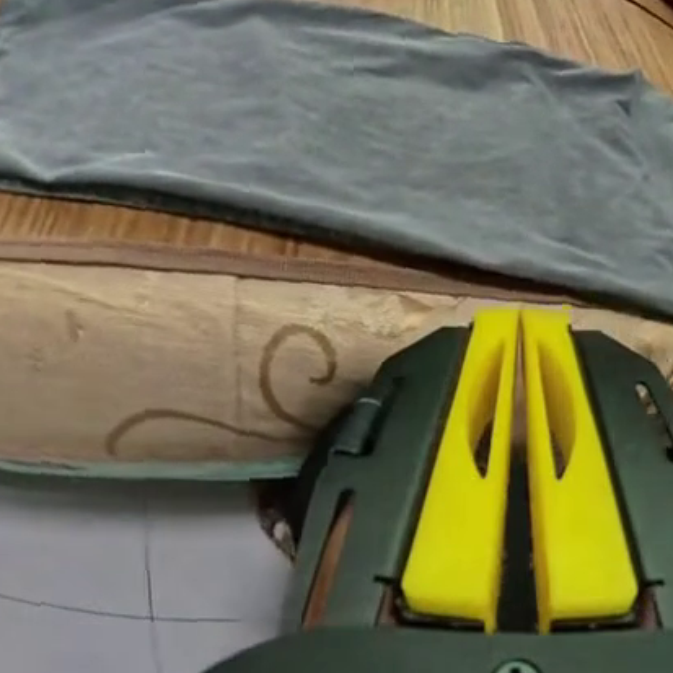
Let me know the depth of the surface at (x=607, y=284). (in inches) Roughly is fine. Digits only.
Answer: 17
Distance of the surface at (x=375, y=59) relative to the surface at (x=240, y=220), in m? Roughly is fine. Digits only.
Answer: 0.29
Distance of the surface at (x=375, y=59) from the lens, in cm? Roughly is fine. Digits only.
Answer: 52
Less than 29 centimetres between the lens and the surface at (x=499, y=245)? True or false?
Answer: false
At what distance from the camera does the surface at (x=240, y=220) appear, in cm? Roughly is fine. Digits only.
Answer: 41
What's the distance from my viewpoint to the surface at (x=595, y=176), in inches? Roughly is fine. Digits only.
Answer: 20
